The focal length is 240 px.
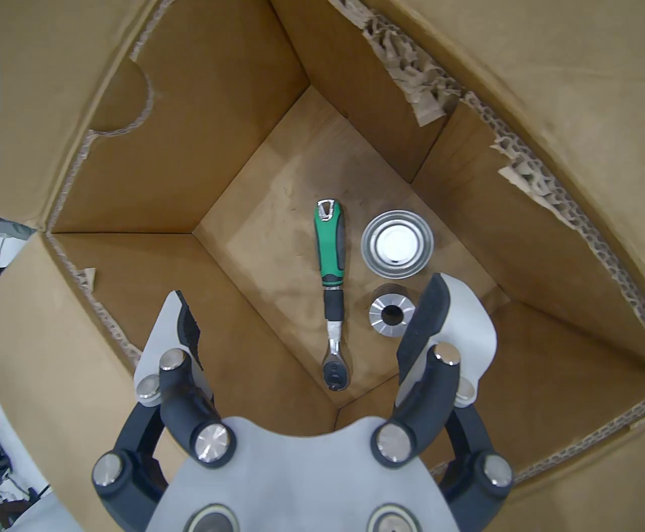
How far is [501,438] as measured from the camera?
0.418 feet

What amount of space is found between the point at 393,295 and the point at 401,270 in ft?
0.181

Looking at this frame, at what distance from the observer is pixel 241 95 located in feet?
0.654

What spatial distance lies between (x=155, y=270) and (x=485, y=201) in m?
0.258

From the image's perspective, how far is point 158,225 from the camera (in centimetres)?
25.6

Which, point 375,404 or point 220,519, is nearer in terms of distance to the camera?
point 220,519

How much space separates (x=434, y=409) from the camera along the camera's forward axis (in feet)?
0.205

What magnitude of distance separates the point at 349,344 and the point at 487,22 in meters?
0.257

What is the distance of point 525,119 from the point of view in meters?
0.072

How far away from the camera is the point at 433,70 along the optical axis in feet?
0.278

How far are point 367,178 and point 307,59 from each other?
0.369 feet

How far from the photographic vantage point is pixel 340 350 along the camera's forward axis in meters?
0.254

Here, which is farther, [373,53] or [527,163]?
[373,53]

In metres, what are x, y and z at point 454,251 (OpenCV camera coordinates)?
(0.134, -0.016, 0.227)

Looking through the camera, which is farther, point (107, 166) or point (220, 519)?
point (107, 166)

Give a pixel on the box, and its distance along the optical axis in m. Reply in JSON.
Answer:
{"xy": [176, 165], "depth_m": 0.212}

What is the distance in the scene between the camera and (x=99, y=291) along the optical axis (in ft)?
0.558

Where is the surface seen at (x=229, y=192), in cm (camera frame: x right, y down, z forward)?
(-9.9, -8.9, 28.7)
